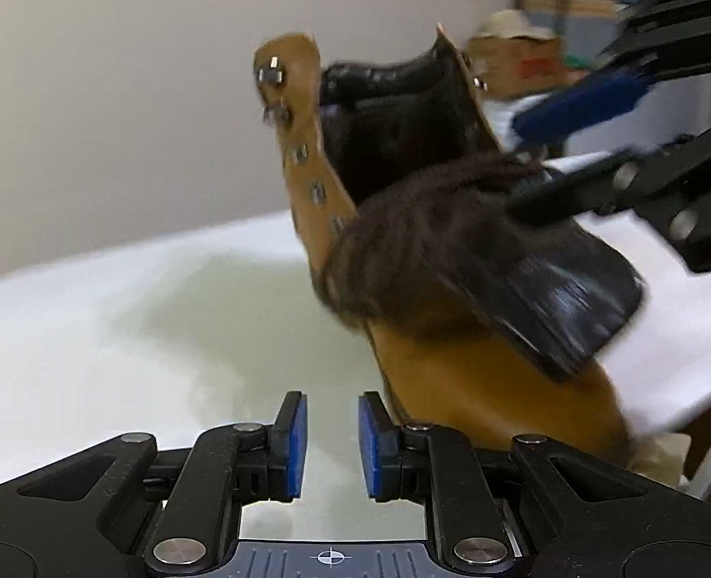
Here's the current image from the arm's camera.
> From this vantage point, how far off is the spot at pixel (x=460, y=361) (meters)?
approximately 0.209 m
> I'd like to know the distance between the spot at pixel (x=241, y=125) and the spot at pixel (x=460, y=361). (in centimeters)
approximately 170.3 cm
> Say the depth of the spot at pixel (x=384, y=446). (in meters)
approximately 0.100 m
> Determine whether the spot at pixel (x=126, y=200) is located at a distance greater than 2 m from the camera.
no
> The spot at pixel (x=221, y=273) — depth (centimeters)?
approximately 42.5 cm
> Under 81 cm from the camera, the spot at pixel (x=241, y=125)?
no
